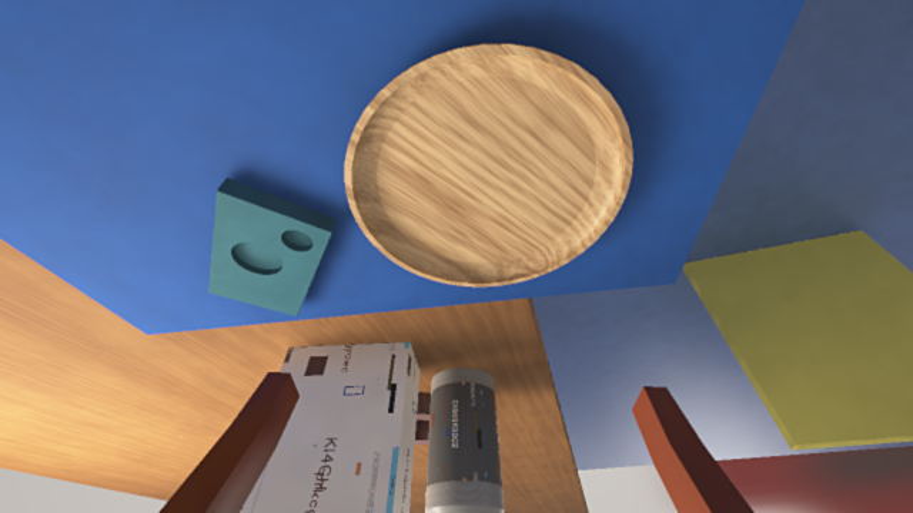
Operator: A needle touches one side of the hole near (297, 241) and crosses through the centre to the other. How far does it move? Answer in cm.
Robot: About 1.8 cm.
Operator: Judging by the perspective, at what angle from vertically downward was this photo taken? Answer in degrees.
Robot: About 46°.
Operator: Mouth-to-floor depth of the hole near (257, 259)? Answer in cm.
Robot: About 0.5 cm.
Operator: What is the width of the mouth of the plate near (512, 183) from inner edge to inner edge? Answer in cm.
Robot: About 14.1 cm.
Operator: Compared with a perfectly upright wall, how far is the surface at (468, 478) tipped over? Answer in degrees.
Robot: About 0°.
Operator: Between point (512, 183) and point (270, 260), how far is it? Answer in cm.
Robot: About 16.2 cm.
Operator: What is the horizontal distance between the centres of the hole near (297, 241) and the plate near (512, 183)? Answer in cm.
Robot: About 11.5 cm.
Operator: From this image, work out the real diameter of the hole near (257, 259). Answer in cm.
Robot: About 3.0 cm.
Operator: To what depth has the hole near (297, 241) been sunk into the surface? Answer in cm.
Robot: About 0.5 cm.
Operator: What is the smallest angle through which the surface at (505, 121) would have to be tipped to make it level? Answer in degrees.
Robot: About 0°.
